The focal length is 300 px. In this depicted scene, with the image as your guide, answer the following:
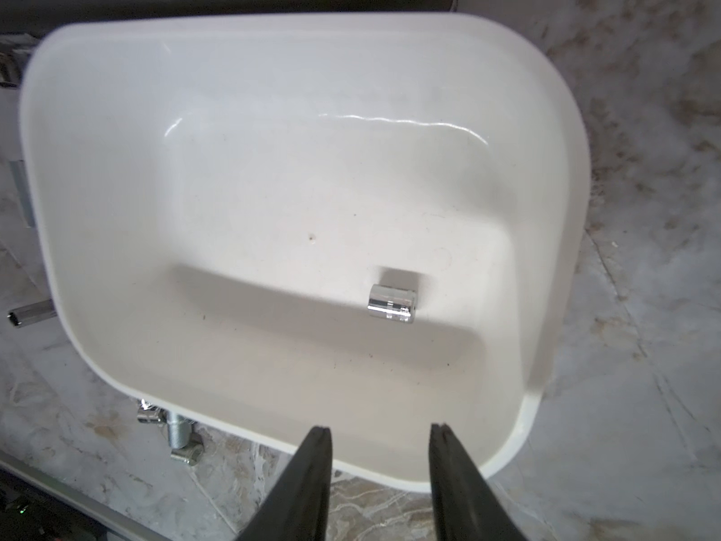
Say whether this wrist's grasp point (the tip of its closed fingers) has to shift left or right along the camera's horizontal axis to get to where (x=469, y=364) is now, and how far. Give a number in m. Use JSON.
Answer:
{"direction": "right", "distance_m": 0.054}

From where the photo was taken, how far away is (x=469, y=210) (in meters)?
0.153

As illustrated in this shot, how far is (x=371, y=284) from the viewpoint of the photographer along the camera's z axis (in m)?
0.182

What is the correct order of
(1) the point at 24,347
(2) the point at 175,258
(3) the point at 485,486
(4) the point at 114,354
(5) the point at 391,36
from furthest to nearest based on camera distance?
(1) the point at 24,347 → (2) the point at 175,258 → (4) the point at 114,354 → (5) the point at 391,36 → (3) the point at 485,486

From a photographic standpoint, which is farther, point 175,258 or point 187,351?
point 175,258

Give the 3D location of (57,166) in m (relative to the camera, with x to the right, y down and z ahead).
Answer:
(-0.153, -0.050, 0.165)

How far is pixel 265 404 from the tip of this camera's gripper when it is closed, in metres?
0.092

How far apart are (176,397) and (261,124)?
14.8 cm

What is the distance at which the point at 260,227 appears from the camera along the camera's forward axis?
0.651 feet

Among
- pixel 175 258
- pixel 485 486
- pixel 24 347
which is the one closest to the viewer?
pixel 485 486

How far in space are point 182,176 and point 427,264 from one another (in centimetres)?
16.8

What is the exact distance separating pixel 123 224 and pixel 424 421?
0.207 meters

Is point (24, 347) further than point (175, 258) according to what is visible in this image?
Yes

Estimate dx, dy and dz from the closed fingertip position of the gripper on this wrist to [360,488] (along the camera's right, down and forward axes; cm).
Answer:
(-0.7, 10.0, 13.2)

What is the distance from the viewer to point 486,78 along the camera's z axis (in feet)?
0.324

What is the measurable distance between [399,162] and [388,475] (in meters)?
0.139

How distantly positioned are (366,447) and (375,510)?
4.89 inches

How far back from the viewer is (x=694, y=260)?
0.422 feet

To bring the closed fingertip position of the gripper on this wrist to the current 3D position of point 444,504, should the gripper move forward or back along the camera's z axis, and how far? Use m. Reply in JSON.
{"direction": "back", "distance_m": 0.019}

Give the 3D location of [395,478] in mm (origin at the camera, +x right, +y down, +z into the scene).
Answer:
(15, 83, 129)

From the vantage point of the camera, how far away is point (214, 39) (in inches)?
4.52

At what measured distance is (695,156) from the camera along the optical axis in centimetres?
12.1

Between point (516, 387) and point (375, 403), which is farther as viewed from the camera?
point (375, 403)

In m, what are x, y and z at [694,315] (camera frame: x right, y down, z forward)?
(0.159, 0.020, 0.133)

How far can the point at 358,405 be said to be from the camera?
0.542 ft

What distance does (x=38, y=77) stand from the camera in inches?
5.73

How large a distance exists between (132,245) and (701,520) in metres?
0.361
